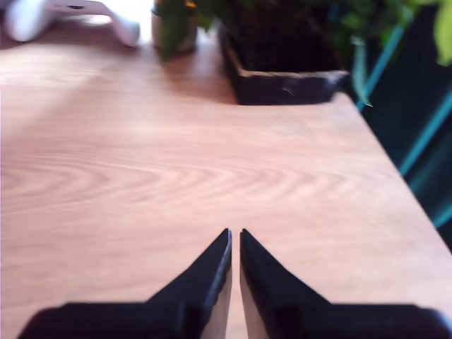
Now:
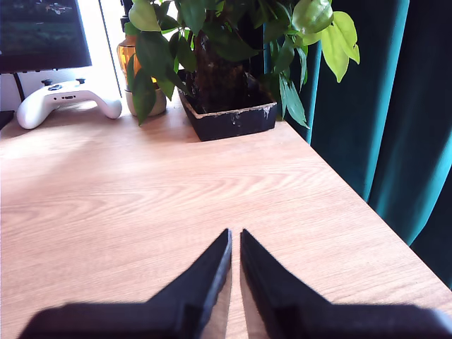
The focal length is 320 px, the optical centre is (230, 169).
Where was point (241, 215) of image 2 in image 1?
[283, 232]
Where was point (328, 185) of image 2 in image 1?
[397, 205]
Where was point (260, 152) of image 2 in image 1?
[312, 137]
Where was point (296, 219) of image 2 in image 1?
[355, 254]
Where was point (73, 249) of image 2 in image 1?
[62, 248]
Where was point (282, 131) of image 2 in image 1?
[341, 108]
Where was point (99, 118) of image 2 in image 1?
[112, 42]
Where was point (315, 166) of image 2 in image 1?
[382, 172]
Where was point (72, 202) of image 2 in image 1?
[66, 170]
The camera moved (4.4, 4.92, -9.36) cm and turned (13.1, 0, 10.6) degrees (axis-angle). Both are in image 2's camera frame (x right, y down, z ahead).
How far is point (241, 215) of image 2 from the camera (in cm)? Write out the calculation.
Same point in image 1: (283, 232)
Lens distortion: small
Corrected for the turn = (283, 232) rotated by (-13.1, 0, -10.6) degrees = (305, 301)
Parallax in y = 301 - 215 = 86 px
Pixels from centre = 301 - 169 = 132 px
Depth = (focal length · move down - pixels from centre · move ahead) / parallax = (320 · 4.92 - 132 · (-9.36)) / 86 = (1574.4 - (-1235.52)) / 86 = 2809.92 / 86 = 32.7 cm
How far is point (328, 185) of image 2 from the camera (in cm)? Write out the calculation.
Same point in image 1: (397, 205)
Lens distortion: small
Corrected for the turn = (397, 205) rotated by (-13.1, 0, -10.6) degrees = (415, 248)
Parallax in x = 415 - 328 = 87 px
Pixels from centre = 415 - 230 = 185 px
Depth = (focal length · move right - pixels from centre · move ahead) / parallax = (320 · 4.4 - 185 · (-9.36)) / 87 = (1408 - (-1731.6)) / 87 = 3139.6 / 87 = 36.1 cm
